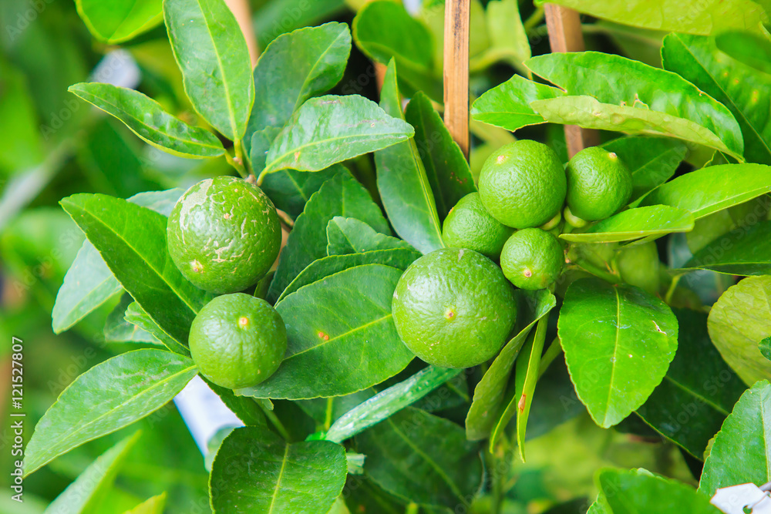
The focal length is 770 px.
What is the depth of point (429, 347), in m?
0.29
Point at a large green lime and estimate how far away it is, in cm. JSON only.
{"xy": [453, 308], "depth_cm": 28.3}
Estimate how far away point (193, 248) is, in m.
0.30
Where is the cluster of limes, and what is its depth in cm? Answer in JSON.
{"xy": [506, 235], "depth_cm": 30.9}
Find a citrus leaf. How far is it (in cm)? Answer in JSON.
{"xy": [405, 182], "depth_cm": 33.3}
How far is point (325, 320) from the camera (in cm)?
30.6
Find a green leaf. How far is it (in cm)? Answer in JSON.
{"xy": [626, 120], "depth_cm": 28.9}
